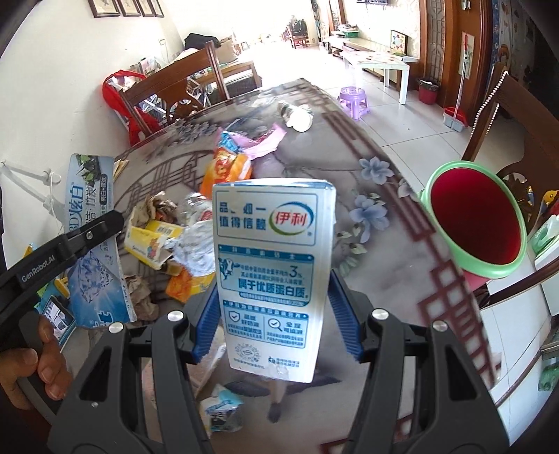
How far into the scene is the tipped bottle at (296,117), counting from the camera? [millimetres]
393 mm
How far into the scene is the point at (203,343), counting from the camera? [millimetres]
70 mm
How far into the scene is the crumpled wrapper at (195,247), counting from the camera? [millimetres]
208 mm
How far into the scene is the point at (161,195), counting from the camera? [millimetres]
309 mm
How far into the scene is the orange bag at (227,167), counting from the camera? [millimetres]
329 mm
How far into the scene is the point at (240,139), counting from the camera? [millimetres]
366 mm
